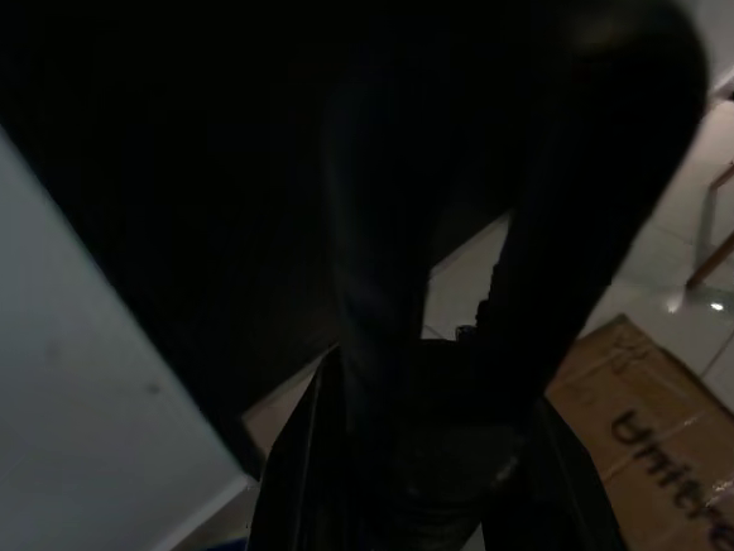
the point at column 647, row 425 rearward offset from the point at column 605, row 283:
48.8 centimetres.
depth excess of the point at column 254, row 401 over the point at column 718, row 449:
28.6 centimetres.
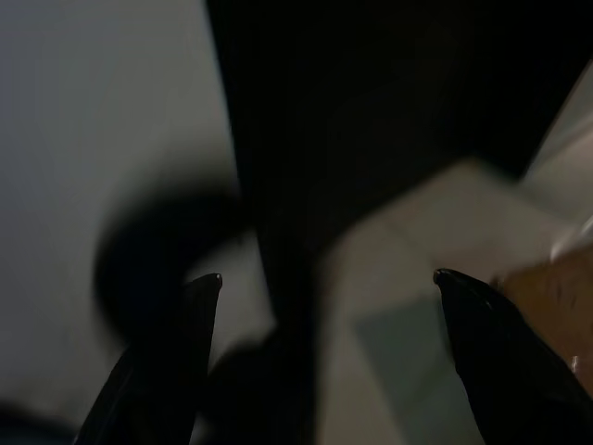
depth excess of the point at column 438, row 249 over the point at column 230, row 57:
56.3 centimetres.
